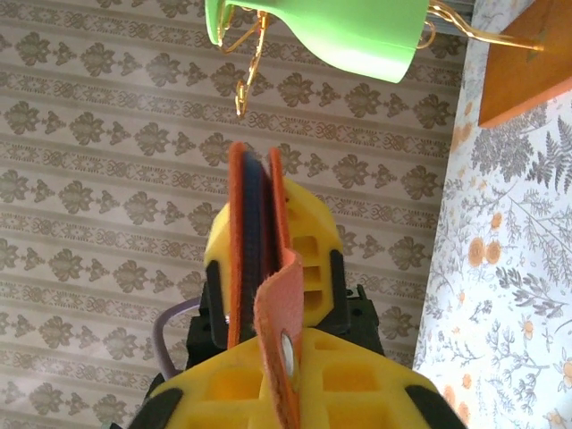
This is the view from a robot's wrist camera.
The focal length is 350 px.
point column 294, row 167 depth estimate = 69.5 centimetres.
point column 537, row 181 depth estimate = 36.1 centimetres.
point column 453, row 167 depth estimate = 57.5 centimetres.
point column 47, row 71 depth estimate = 71.6 centimetres.
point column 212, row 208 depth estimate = 70.4 centimetres.
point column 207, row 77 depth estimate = 69.9 centimetres.
